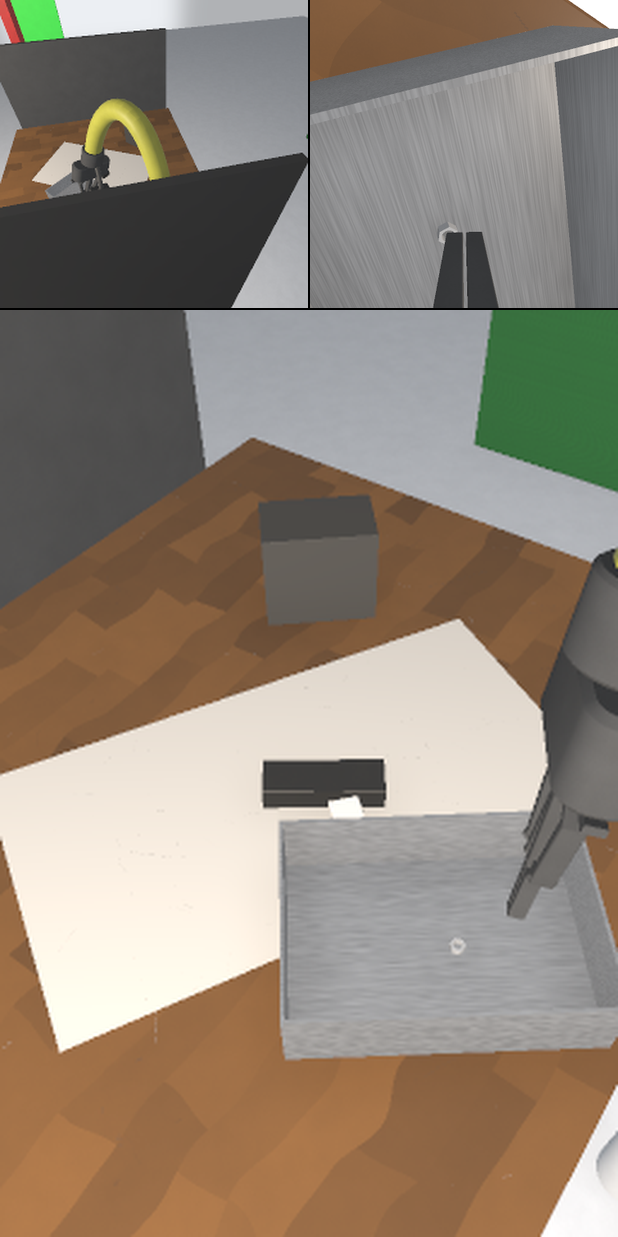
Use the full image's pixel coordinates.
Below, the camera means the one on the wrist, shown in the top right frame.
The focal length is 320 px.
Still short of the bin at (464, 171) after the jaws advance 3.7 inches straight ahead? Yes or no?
No.
